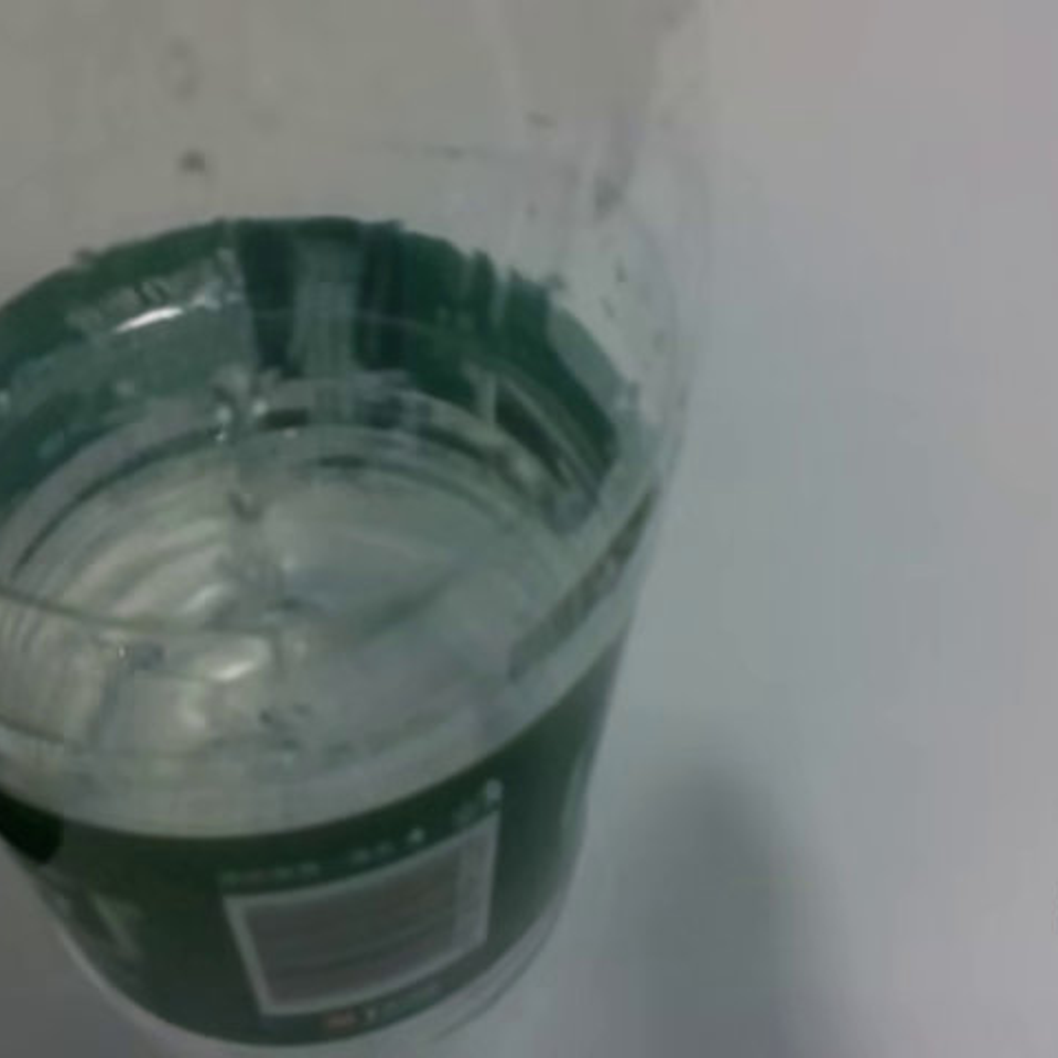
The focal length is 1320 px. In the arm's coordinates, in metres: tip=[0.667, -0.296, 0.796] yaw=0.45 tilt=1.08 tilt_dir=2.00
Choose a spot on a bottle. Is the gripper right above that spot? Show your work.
Bottle: at (336, 869)
Going straight down, the gripper lands at: (533, 878)
Error right in the picture ≈ -0.015 m
Error up in the picture ≈ -0.011 m
Picture right, in the arm's axes = (cos(yaw), sin(yaw)) = (cos(0.45), sin(0.45)) = (0.900, 0.435)
Picture up, in the arm's axes = (-sin(yaw), cos(yaw)) = (-0.435, 0.900)
Move = error right × picture right + error up × picture up = -0.015 × (0.900, 0.435) + (-0.011) × (-0.435, 0.900) = (-0.009, -0.016) m
New position = tip + move = (0.667, -0.296) + (-0.009, -0.016) = (0.658, -0.312) m
Distance to move = √((-0.009)² + (-0.016)²) = 0.018 m
Lined up (within 0.02 m)? 0.018 < 0.02, so yes
